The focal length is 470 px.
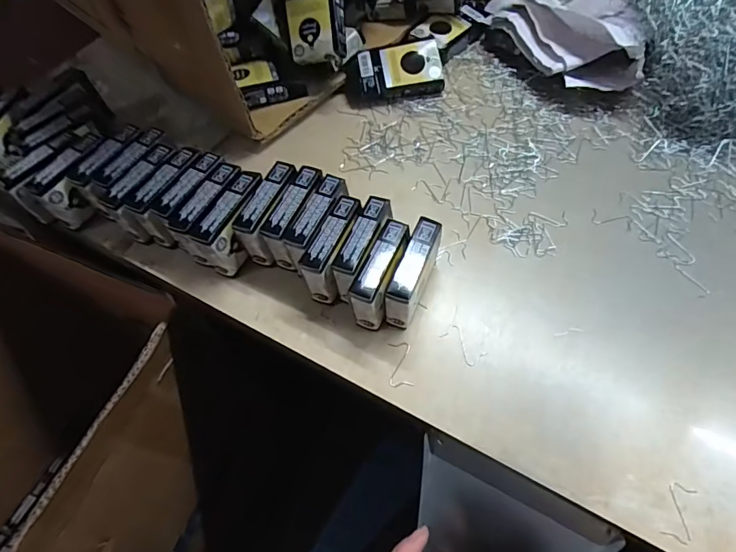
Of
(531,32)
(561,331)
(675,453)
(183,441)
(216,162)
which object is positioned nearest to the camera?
(675,453)

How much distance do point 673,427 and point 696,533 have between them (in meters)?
0.067

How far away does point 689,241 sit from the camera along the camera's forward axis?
0.388 meters

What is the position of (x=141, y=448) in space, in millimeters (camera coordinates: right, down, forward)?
(-217, 167, 472)

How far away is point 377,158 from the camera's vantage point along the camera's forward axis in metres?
0.469

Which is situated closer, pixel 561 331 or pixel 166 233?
pixel 561 331

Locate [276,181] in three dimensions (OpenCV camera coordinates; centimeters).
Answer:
(-7.3, -7.8, 39.1)

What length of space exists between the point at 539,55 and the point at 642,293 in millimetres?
269

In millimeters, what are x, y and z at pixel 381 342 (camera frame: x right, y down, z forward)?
(11, 53, 372)

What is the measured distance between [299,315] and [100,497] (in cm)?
25.0

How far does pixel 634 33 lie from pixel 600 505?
0.470m

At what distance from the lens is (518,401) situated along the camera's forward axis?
33.9cm

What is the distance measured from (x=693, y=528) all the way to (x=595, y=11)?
52.0 centimetres

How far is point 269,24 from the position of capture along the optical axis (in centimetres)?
47.7

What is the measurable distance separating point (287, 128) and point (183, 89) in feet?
0.409

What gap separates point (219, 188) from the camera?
39.4cm

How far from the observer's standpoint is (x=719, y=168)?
42.2 centimetres

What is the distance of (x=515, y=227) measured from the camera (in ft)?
1.358

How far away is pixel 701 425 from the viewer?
12.33 inches

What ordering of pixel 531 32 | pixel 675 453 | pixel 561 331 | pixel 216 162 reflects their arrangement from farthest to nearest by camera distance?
pixel 531 32 → pixel 216 162 → pixel 561 331 → pixel 675 453

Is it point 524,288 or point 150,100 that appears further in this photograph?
point 150,100

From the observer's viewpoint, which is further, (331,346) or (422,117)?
(422,117)

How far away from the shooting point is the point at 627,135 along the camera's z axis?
0.453 metres
